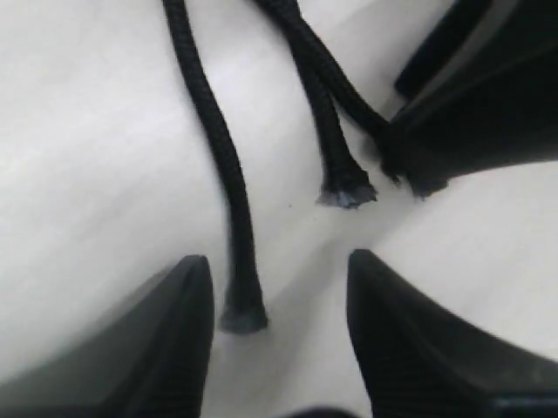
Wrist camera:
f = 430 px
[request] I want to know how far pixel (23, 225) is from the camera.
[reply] 0.120m
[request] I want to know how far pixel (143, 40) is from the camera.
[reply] 0.128m
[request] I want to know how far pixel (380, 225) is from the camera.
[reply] 0.151m
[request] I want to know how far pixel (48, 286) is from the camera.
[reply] 0.122m
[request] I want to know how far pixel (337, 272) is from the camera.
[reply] 0.147m
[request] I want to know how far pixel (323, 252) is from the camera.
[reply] 0.145m
